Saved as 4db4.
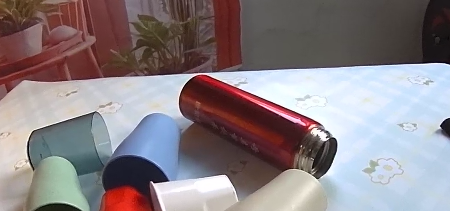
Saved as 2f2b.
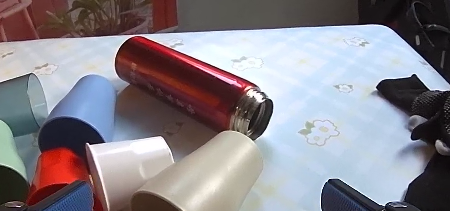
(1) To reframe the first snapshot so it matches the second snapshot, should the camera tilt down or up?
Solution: Down
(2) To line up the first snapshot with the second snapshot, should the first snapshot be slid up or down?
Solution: Up
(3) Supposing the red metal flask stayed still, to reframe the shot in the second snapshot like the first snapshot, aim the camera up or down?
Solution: Up
